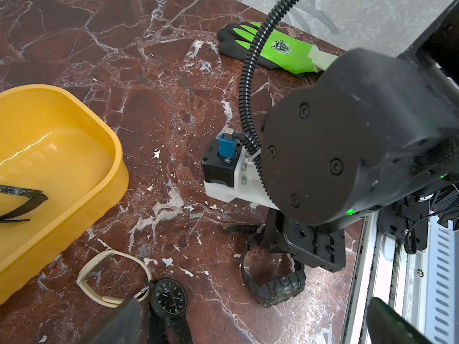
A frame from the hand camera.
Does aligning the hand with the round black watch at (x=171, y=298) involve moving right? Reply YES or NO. NO
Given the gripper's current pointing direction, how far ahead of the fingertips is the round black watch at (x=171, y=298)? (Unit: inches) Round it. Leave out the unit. 4
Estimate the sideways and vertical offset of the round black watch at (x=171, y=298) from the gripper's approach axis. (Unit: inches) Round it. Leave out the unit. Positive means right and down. (-3, 5)
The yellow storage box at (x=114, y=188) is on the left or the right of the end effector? left
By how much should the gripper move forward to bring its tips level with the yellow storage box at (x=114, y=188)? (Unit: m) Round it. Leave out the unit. 0.16
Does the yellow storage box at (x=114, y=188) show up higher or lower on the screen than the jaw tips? higher
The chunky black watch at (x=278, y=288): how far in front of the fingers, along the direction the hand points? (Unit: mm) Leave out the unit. 95
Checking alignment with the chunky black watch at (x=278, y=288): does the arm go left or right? right
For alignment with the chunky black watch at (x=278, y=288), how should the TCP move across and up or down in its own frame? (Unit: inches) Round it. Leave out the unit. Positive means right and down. (1, 4)
